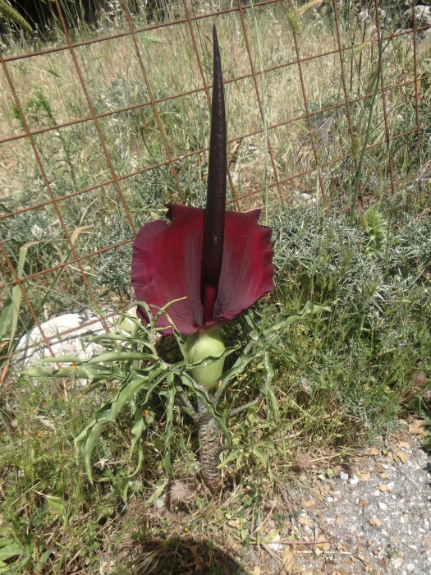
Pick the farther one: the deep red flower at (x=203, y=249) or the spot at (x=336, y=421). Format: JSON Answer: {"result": "spot at (x=336, y=421)"}
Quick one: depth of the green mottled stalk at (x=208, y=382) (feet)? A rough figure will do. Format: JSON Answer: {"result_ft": 4}
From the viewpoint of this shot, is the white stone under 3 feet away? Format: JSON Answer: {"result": false}
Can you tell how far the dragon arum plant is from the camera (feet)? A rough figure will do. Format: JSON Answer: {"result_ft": 4}
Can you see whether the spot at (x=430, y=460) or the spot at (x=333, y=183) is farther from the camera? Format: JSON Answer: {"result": "spot at (x=333, y=183)"}
